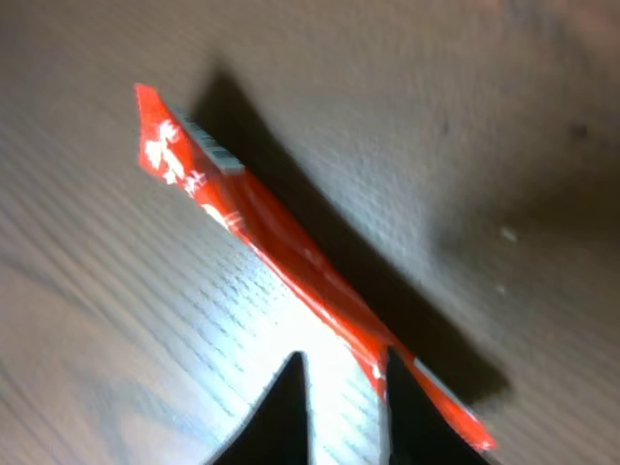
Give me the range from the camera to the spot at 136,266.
7.2 inches
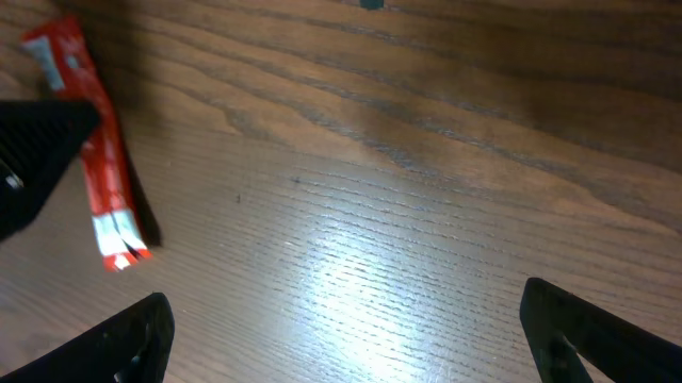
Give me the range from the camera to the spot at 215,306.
8.4 inches
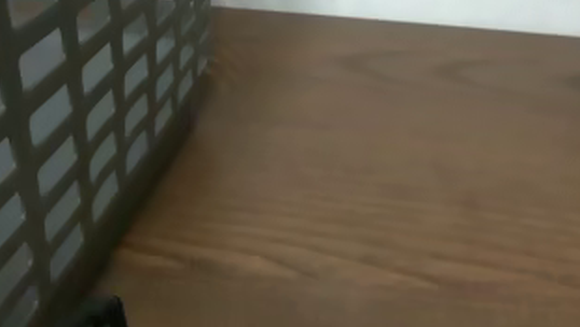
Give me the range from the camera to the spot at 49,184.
10.1 inches
